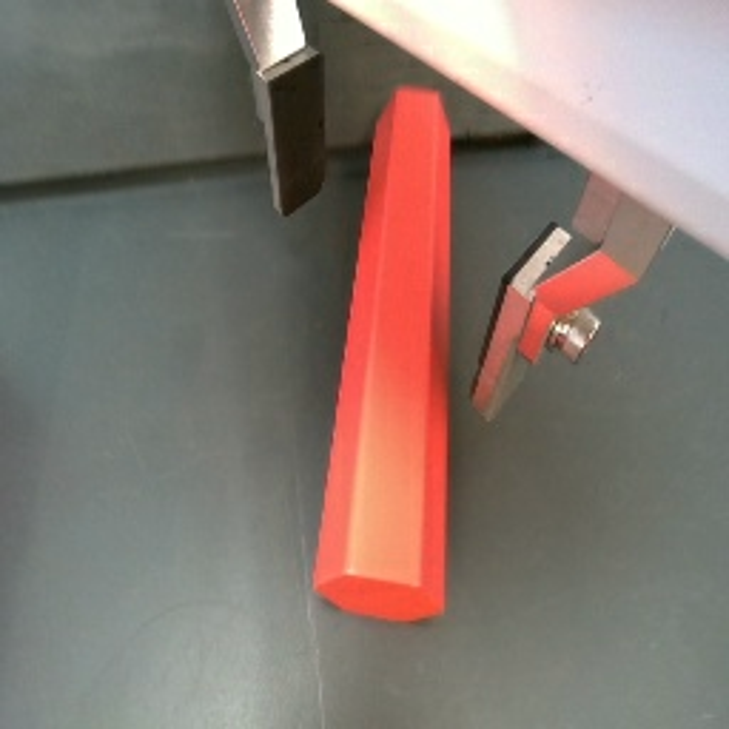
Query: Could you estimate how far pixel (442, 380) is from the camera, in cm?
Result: 13.2
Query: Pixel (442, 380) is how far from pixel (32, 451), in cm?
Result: 13.1
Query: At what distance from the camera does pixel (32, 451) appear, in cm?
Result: 14.2
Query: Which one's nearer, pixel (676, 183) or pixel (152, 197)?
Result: pixel (676, 183)
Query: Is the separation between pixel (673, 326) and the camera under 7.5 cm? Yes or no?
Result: No
